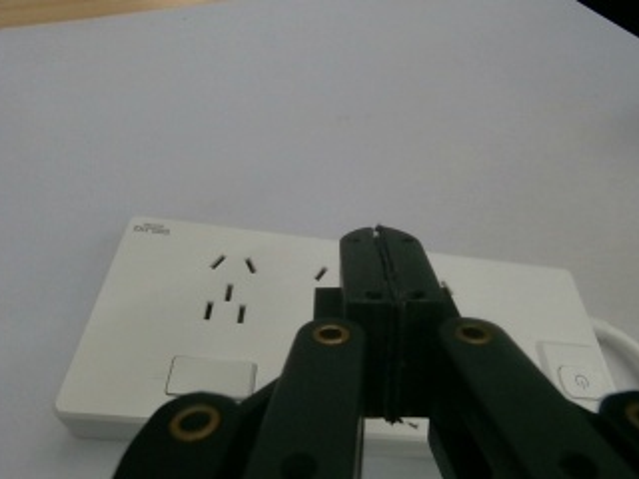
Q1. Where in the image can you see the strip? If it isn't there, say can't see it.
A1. [210, 300]

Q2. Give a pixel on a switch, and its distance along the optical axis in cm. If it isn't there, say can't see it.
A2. [210, 378], 15.3 centimeters

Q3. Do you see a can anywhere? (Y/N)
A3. N

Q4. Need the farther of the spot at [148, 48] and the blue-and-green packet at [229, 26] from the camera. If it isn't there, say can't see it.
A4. can't see it

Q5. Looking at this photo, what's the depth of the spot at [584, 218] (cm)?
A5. 27.8 centimeters

